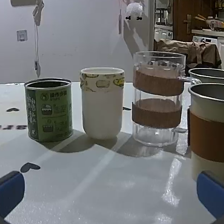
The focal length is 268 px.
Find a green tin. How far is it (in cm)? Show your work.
Pixel: (48, 109)
Edges: (26, 111), (71, 109)
Apparent size = √((71 - 26)² + (111 - 109)²) = 45 px
True size ≈ 6.8 cm
Distance = focal length · true size / apparent size = 268 · 6.8 / 45 = 40.5 cm
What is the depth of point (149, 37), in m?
1.329
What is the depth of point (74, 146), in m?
0.373
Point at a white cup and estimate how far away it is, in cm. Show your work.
Pixel: (102, 107)
Edges: (81, 102), (122, 104)
Apparent size = √((122 - 81)² + (104 - 102)²) = 41 px
True size ≈ 5.8 cm
Distance = focal length · true size / apparent size = 268 · 5.8 / 41 = 37.9 cm
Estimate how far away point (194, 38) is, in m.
3.188
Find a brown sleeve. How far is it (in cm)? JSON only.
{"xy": [223, 131], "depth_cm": 24.2}
